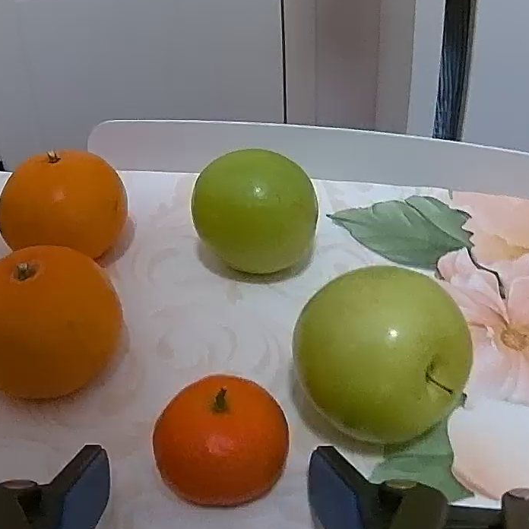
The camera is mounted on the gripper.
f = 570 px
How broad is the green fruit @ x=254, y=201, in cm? 5.1
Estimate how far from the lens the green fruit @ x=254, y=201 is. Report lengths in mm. 213
